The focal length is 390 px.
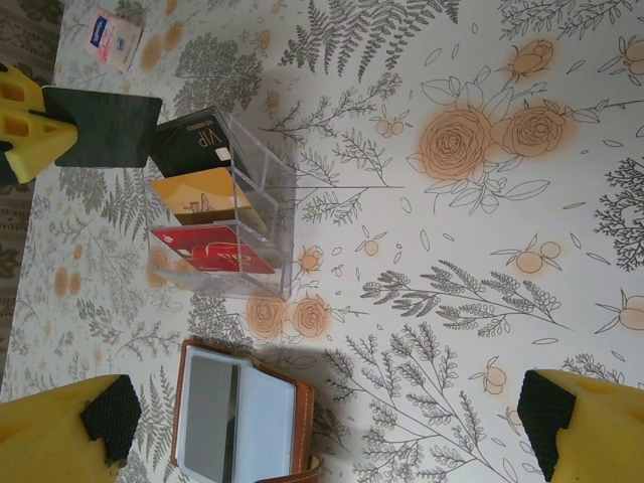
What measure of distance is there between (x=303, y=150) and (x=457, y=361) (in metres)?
0.17

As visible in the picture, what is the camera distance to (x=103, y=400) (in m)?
0.08

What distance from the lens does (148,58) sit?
1.410 feet

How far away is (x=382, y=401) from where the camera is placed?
0.760ft

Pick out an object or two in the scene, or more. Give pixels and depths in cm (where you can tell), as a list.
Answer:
- orange card (205,195): 27.3 cm
- clear tray (269,173)
- red card (213,252): 28.5 cm
- dark card (101,125): 21.6 cm
- black card (192,145): 26.4 cm

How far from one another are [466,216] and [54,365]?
521 millimetres

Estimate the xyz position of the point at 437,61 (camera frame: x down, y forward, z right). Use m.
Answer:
(-0.107, 0.234, 0.067)

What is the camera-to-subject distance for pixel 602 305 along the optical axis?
0.18m

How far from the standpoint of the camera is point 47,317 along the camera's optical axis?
51.0 centimetres

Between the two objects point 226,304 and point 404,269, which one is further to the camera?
point 226,304

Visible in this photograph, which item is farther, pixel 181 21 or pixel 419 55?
pixel 181 21

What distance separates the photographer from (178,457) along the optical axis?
1.025 feet

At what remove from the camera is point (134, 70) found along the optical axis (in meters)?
0.45

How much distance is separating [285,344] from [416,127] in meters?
0.17

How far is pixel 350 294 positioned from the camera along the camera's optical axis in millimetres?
252

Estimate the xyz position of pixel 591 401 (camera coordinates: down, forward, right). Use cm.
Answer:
(3.0, 7.1, 4.9)

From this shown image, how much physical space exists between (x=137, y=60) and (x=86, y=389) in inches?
18.30

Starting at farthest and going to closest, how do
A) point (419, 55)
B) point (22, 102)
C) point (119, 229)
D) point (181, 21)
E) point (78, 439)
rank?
point (119, 229), point (181, 21), point (419, 55), point (22, 102), point (78, 439)
